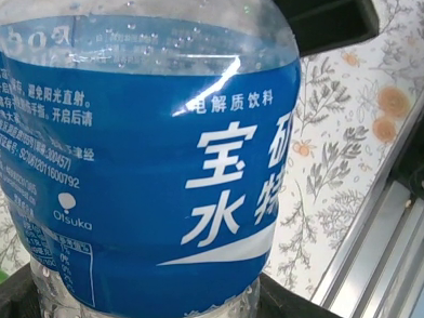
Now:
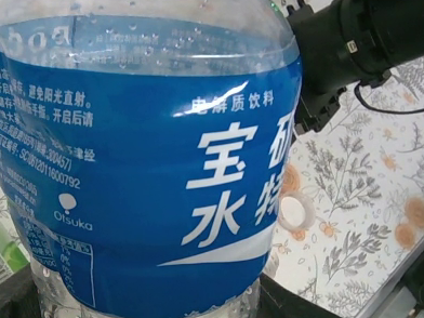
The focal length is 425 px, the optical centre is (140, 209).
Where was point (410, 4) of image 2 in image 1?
out of view
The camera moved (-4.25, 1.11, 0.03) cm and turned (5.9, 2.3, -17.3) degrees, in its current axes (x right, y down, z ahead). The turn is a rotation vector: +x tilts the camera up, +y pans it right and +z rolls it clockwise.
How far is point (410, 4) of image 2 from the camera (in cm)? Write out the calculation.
In image 1: out of view, so can't triangulate
Estimated depth ≈ 24.0 cm
